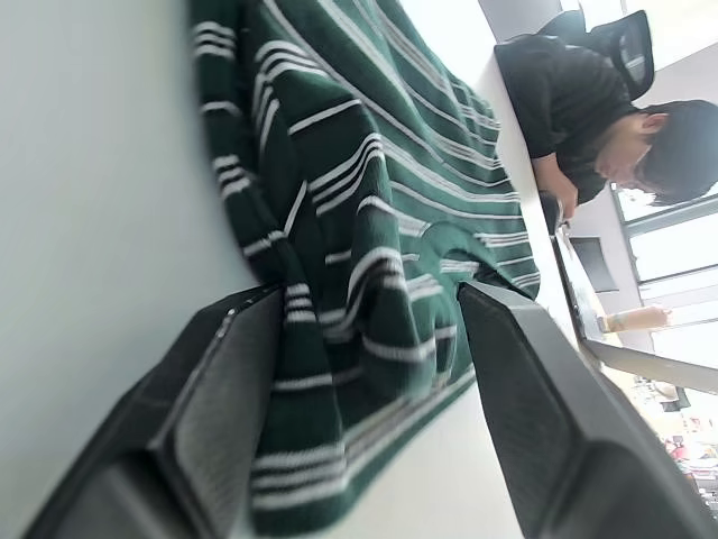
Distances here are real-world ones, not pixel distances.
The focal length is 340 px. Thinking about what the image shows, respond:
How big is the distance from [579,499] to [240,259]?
8.8 cm

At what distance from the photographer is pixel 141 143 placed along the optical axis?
8.4cm

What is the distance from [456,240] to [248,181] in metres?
0.131

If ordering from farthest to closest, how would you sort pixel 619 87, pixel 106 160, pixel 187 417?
1. pixel 619 87
2. pixel 106 160
3. pixel 187 417

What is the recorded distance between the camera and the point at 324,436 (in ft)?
0.274

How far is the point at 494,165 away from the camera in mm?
306

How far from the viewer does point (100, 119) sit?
79 mm

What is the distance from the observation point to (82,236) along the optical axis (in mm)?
71

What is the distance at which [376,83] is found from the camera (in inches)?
5.83

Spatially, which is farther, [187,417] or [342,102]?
[342,102]

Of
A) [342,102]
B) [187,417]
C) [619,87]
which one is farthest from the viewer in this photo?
[619,87]

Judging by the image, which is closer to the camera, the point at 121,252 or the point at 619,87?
the point at 121,252

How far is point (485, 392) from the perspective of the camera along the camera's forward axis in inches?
3.13

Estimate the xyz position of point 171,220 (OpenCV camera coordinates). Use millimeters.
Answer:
(-47, -16, 84)

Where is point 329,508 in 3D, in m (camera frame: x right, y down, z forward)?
(-0.008, 0.053, 0.081)

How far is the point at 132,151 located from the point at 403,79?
16.6 centimetres

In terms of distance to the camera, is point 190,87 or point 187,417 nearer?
point 187,417

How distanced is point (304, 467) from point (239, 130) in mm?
92

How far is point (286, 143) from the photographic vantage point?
0.333 feet

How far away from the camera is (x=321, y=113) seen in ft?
0.344

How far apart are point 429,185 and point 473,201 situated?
8.1cm

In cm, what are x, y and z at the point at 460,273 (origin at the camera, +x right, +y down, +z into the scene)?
(5.2, -0.6, 18.3)

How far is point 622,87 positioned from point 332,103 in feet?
3.732
